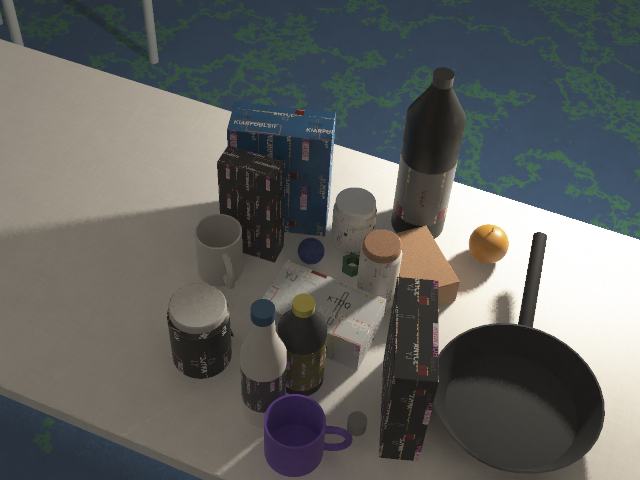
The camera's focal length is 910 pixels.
Q: Would the bottle at 262,364 be more than 2 meters from the camera in this shot? Write 1 for yes and 0 for no.
A: 0
Q: Is pixel 487,229 or is pixel 228,118 the farther one from the camera?
A: Pixel 228,118
Q: How far is the bottle at 262,364 located from the mug at 222,259 (metres)?
A: Roughly 0.27 meters
